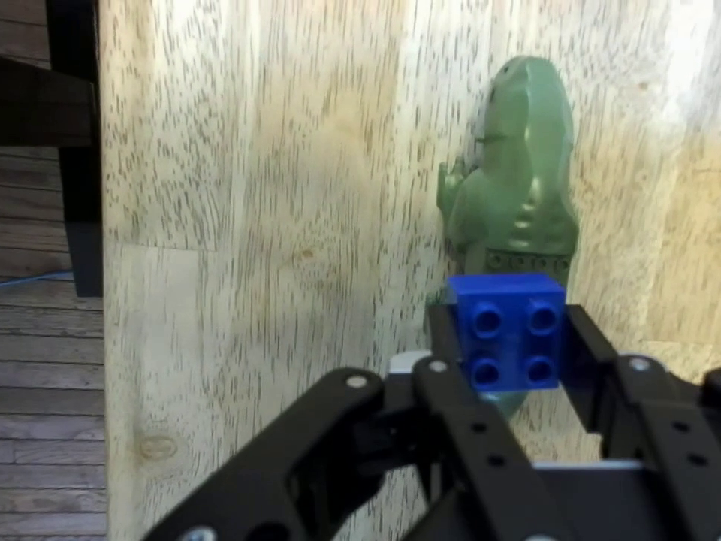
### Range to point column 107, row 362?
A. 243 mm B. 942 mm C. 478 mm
A.

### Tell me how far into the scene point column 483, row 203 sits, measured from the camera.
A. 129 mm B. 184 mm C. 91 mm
B.

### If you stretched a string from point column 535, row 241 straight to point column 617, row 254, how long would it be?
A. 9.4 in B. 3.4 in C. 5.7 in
B.

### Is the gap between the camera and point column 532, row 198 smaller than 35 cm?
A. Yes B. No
A.

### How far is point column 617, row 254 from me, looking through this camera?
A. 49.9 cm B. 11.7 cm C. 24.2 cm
C.

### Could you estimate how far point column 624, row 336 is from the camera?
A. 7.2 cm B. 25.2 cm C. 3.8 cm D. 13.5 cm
B.

